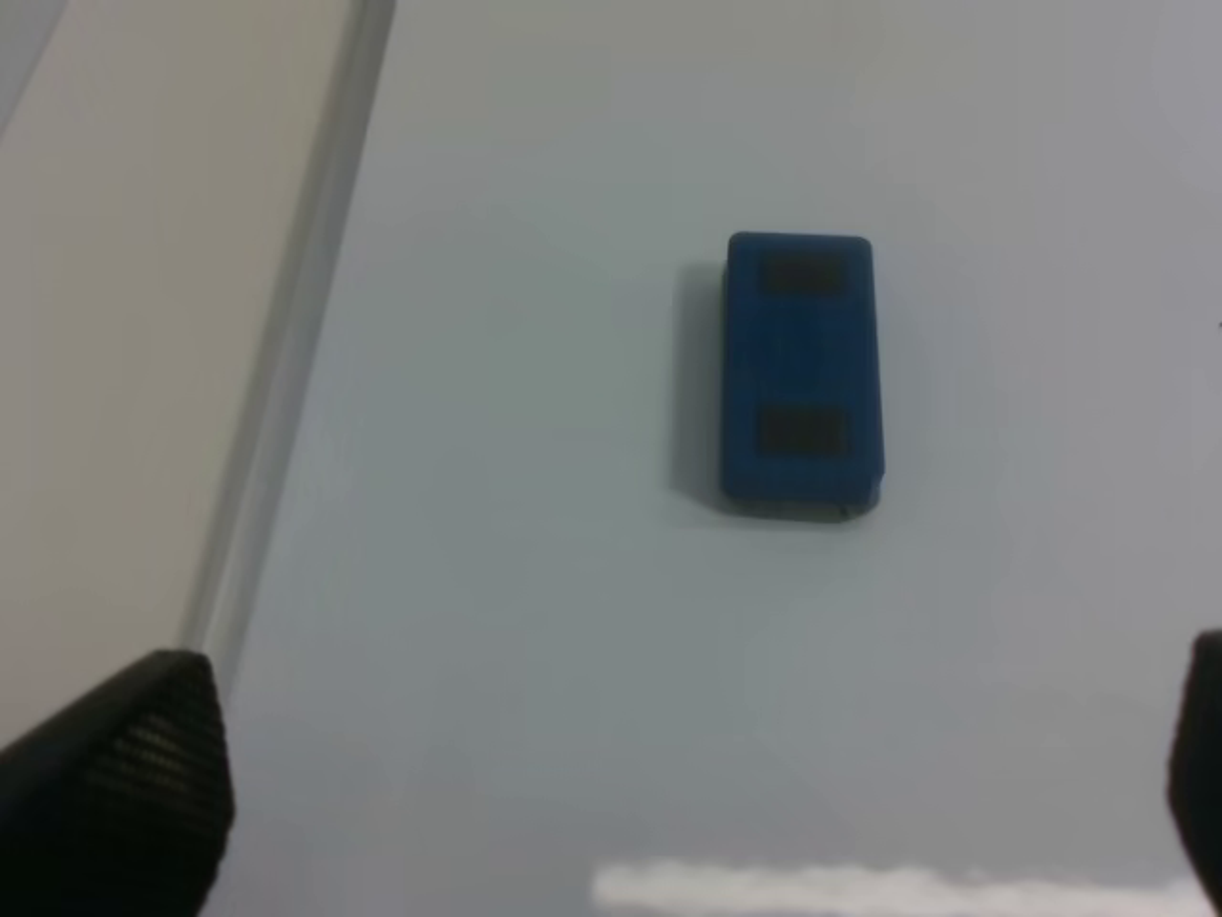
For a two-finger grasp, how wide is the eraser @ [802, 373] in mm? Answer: I'd estimate 57 mm.
